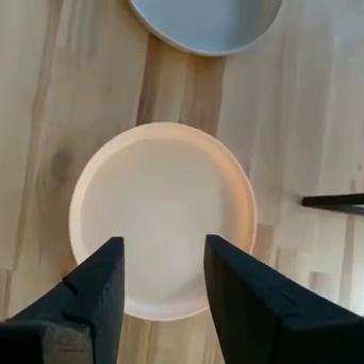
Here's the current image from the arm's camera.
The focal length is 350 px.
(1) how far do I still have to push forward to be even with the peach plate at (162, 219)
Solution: 8.6in ahead.
